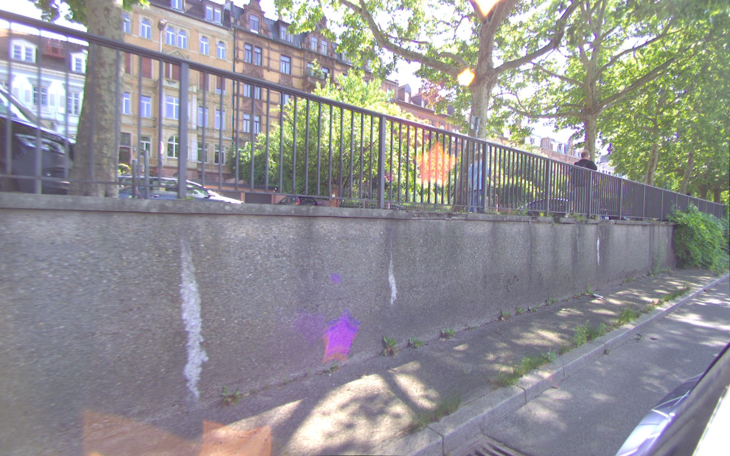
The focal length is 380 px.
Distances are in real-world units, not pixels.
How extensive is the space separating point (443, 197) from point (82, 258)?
3.67 metres

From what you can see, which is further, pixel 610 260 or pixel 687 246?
pixel 687 246

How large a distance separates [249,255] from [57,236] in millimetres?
1188

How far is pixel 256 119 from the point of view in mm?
3086

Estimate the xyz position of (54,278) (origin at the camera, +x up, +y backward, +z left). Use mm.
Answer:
(-306, -2171, 1759)

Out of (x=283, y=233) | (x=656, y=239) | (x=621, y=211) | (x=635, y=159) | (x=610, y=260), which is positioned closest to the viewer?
(x=283, y=233)

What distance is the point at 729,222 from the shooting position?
1644 centimetres

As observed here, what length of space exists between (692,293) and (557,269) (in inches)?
155

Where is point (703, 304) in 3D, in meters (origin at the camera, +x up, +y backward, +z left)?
(-1.47, -7.10, -6.47)

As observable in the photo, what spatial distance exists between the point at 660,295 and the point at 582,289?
5.20ft

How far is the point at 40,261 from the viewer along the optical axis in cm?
214

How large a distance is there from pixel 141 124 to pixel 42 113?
1.71 feet

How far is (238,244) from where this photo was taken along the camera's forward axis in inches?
114

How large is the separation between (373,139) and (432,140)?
0.95 meters

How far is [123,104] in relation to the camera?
255 cm

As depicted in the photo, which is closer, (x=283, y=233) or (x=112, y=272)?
(x=112, y=272)

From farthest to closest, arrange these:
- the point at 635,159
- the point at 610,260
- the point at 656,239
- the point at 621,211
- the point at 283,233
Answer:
the point at 635,159, the point at 656,239, the point at 621,211, the point at 610,260, the point at 283,233

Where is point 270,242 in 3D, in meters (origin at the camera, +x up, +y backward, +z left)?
(-0.14, -3.03, 0.71)

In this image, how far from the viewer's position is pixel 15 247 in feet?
6.82

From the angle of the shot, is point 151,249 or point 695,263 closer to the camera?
point 151,249

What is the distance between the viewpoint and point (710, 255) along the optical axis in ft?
41.9

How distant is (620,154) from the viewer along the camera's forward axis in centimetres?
3809

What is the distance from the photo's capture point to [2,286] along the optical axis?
2.03 metres
